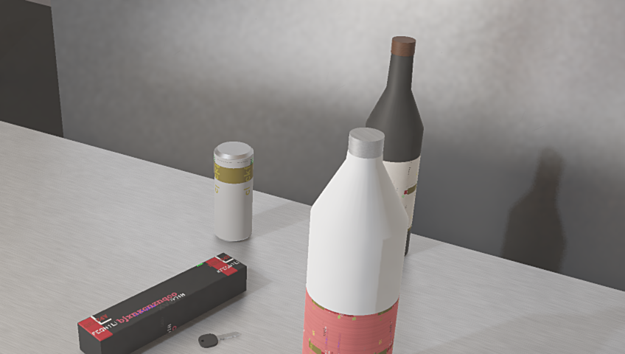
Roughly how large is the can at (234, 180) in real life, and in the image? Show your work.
Actual size ≈ 13.9 cm
Opposite edges: (234, 141), (234, 241)
Apparent size = 241 − 141 = 100 px
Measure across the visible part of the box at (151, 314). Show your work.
Actual size ≈ 21.9 cm
Opposite edges: (80, 349), (246, 269)
Apparent size = √((246 − 80)² + (349 − 269)²) = 184 px
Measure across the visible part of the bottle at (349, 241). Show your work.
Actual size ≈ 8.4 cm
Opposite edges: (309, 239), (404, 245)
Apparent size = √((404 − 309)² + (245 − 239)²) = 95 px
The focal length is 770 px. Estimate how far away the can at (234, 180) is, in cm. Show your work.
Distance from the camera = focal length × actual size / apparent size = 770 × 13.9 / 100 = 107.0 cm
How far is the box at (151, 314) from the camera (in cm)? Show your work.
Distance from the camera = focal length × actual size / apparent size = 770 × 21.9 / 184 = 91.6 cm
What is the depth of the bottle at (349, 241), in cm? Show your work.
Distance from the camera = focal length × actual size / apparent size = 770 × 8.4 / 95 = 68.1 cm
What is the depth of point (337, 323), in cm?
69.6
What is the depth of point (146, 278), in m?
0.994
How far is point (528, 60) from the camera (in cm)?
122.0
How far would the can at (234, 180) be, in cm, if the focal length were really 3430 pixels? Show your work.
Distance from the camera = focal length × actual size / apparent size = 3430 × 13.9 / 100 = 476.8 cm
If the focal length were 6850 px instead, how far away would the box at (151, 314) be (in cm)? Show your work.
Distance from the camera = focal length × actual size / apparent size = 6850 × 21.9 / 184 = 815.3 cm
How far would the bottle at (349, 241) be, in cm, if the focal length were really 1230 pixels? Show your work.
Distance from the camera = focal length × actual size / apparent size = 1230 × 8.4 / 95 = 108.8 cm
